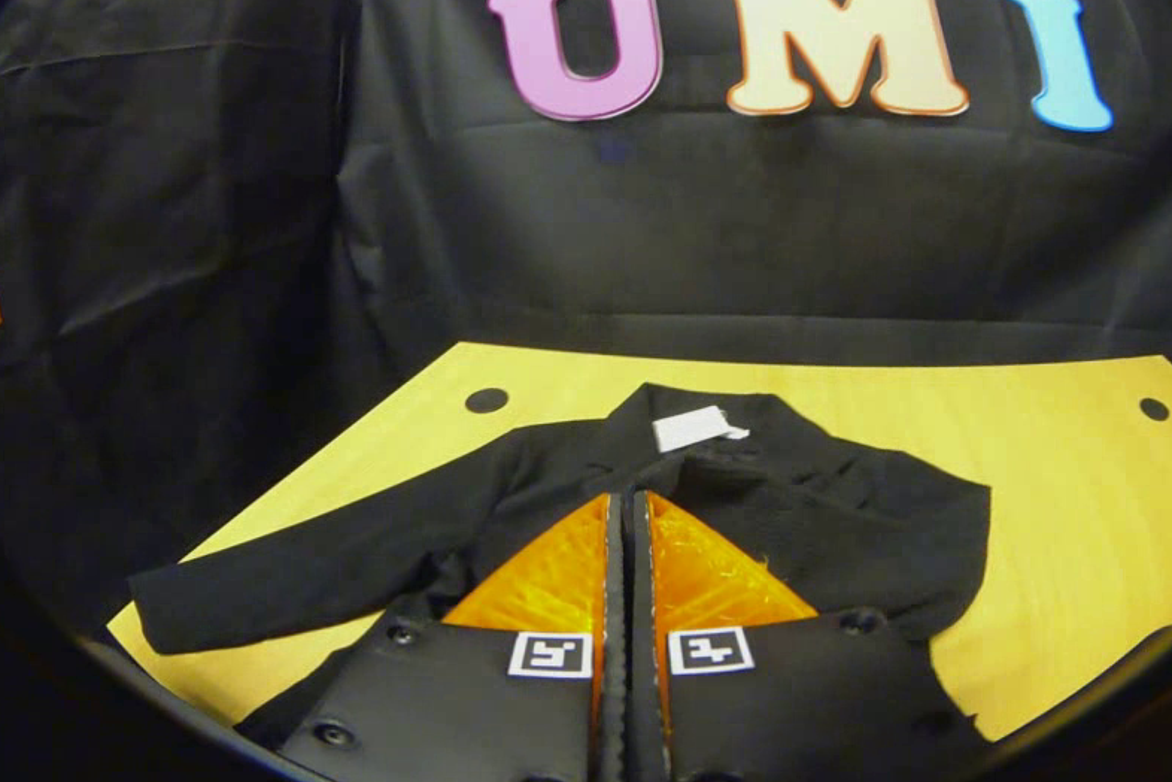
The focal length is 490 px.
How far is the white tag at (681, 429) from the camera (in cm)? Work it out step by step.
Real span ≈ 7.3 cm
Endpoints: (654, 435), (726, 421)
Apparent span = √((726 − 654)² + (435 − 421)²) = 73 px
Depth = focal length × real span ÷ apparent span = 490 × 7.3 ÷ 73 = 49.0 cm
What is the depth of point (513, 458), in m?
0.42
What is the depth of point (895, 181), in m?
0.59
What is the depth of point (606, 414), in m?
0.51
